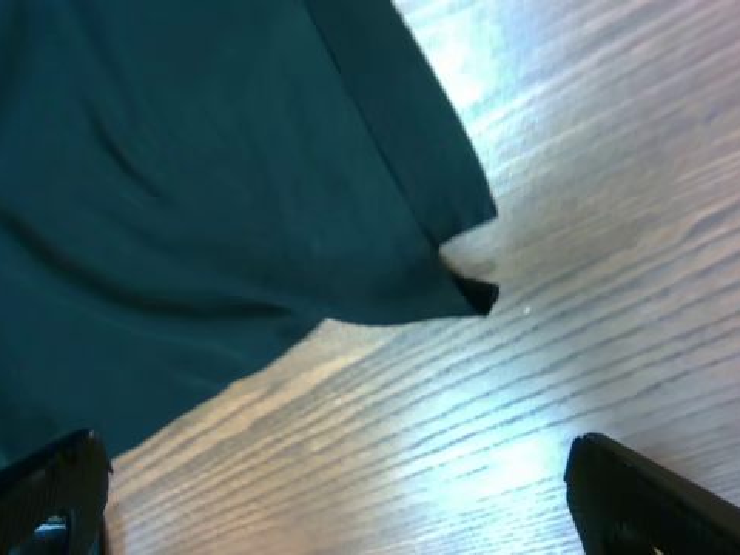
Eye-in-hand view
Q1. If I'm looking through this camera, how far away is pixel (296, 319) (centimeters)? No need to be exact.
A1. Approx. 28 centimeters.

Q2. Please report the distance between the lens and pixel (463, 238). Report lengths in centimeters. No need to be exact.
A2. Approx. 25 centimeters.

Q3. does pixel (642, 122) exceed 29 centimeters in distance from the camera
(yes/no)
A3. No.

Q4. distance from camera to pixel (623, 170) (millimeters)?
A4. Approx. 232 millimeters.

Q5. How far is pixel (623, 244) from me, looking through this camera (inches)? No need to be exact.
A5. Approx. 9 inches.

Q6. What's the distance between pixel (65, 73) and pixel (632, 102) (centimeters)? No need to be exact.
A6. Approx. 30 centimeters.

